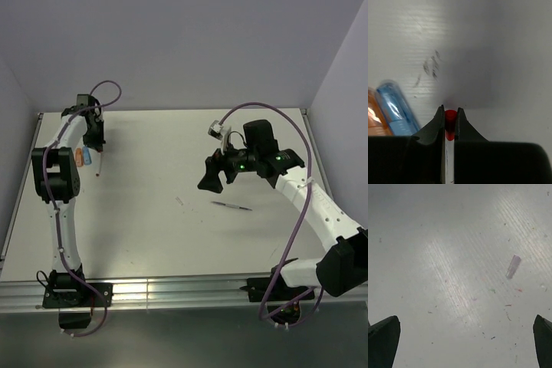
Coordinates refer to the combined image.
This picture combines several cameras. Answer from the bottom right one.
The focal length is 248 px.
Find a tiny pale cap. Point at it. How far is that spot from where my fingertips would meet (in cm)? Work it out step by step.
Where the fingertips would meet: pixel (464, 322), depth ≈ 14.9 cm
Tiny pale cap: pixel (512, 266), depth ≈ 36.4 cm
Ahead = object depth - fingertip depth = 36.4 - 14.9 = 21.5 cm
Right of the fingertips ≈ 6.1 cm
Down from the fingertips ≈ -5.6 cm
Distance = √(ahead² + right² + down²) = √(21.5² + 6.1² + (-5.6)²) = 23.0 cm
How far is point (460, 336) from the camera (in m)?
0.374
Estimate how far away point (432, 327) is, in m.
0.390
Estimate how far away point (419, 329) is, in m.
0.396
